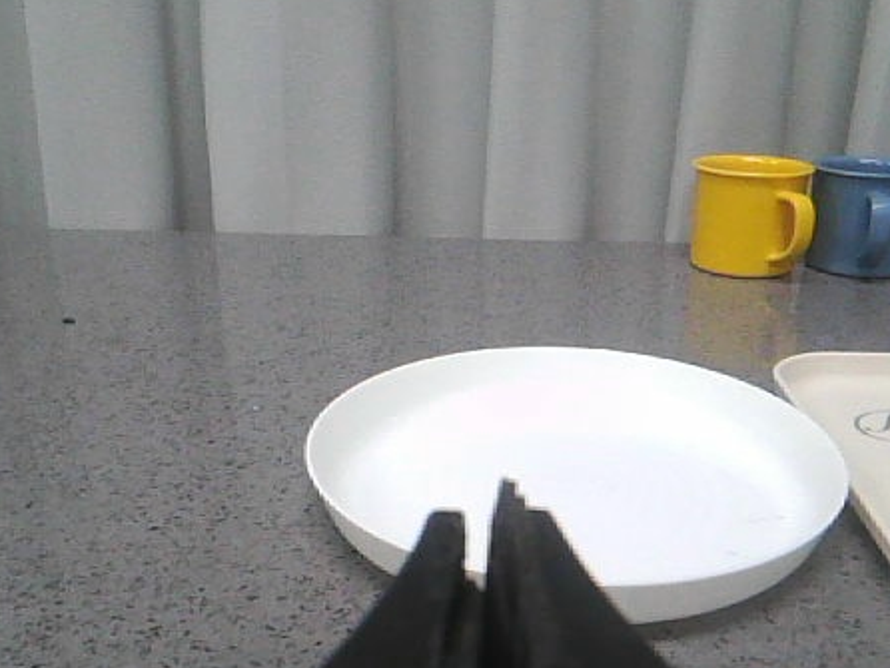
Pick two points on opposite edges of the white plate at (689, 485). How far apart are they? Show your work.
Actual size ≈ 17.8 cm
Edges: (314, 422), (827, 526)
Apparent size = √((827 − 314)² + (526 − 422)²) = 523 px
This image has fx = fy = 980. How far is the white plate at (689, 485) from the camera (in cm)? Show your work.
Depth = focal length × actual size / apparent size = 980 × 17.8 / 523 = 33.4 cm
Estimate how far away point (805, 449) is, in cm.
35.6
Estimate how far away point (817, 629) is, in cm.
27.7
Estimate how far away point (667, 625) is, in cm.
27.8
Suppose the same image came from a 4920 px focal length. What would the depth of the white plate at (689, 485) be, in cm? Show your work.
Depth = focal length × actual size / apparent size = 4920 × 17.8 / 523 = 167.4 cm
